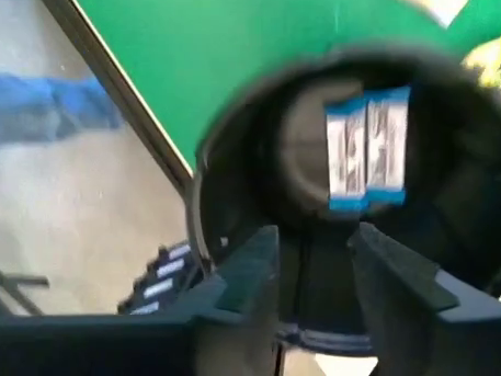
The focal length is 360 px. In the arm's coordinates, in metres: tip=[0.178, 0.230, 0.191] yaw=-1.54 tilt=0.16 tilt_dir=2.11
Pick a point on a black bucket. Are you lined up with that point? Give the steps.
Black bucket: pixel (445, 190)
Going straight down, the gripper lands at: (333, 103)
Error right in the picture ~ 0.087 m
Error up in the picture ~ -0.058 m
Picture right, in the arm's axes = (cos(yaw), sin(yaw)) = (cos(-1.54), sin(-1.54)) = (0.031, -1.000)
Picture up, in the arm's axes = (-sin(yaw), cos(yaw)) = (1.000, 0.031)
Move = error right * picture right + error up * picture up = 0.087 * (0.031, -1.000) + (-0.058) * (1.000, 0.031) = (-0.055, -0.089) m
New position = tip + move = (0.178, 0.230) + (-0.055, -0.089) = (0.123, 0.141) m
Distance to move = sqrt((-0.055)**2 + (-0.089)**2) = 0.105 m
Lined up (within 0.02 m)? 0.105 >= 0.02, so no
